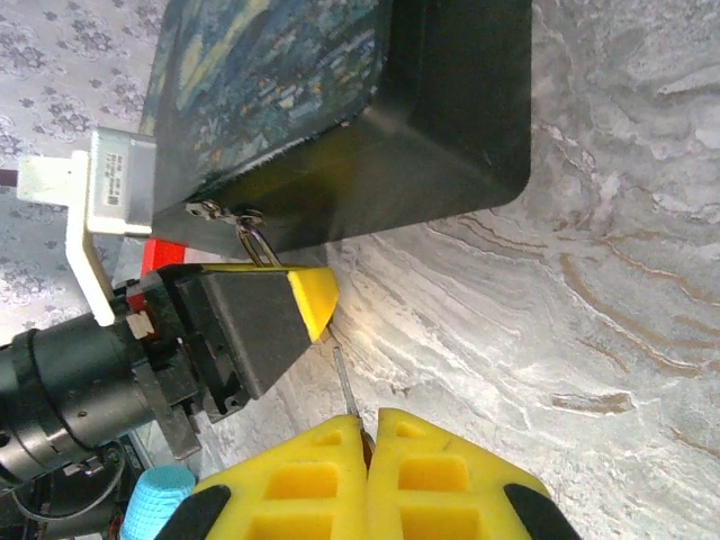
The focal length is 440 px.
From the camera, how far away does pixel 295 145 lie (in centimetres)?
13.7

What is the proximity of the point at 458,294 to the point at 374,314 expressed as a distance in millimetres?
50

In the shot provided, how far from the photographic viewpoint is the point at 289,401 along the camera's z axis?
0.839ft

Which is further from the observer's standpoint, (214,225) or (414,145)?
(214,225)

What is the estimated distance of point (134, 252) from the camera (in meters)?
0.56

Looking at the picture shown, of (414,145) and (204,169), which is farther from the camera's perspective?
(204,169)

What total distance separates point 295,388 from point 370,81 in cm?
18.7

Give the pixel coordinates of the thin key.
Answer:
(345,388)

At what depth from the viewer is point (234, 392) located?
0.628 feet

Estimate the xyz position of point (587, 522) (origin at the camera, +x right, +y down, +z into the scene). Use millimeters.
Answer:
(69, 77, 132)

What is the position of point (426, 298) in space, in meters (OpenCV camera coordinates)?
(0.029, 0.012, 0.195)

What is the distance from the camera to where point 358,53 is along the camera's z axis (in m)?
0.12

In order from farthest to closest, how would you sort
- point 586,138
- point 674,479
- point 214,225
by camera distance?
1. point 214,225
2. point 586,138
3. point 674,479

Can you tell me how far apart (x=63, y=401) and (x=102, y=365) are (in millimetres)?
19

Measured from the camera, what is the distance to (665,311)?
12.8 cm

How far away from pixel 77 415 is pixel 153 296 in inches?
2.14

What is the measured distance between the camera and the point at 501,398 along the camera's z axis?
0.16m

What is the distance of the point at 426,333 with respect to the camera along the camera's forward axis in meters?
0.19
